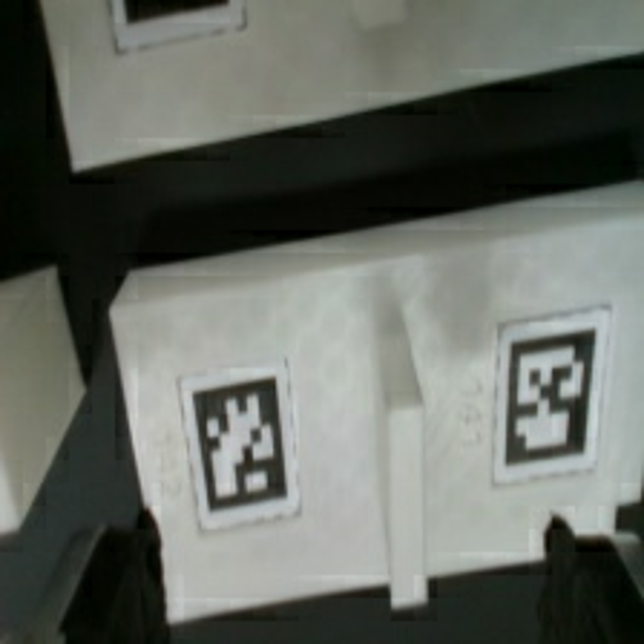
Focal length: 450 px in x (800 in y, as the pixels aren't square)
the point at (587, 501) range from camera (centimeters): 11.7
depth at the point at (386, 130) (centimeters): 10.6
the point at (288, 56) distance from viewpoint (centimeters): 8.9
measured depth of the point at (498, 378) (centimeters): 10.7
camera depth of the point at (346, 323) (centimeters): 10.4
